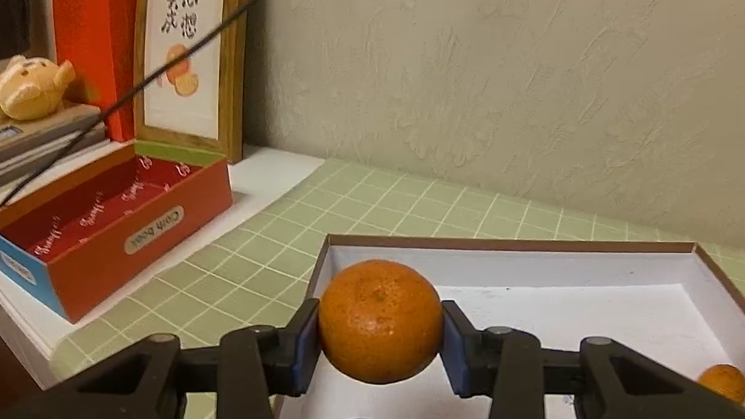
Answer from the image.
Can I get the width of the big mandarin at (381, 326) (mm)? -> 37
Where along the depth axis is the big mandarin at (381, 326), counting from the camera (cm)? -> 12.6
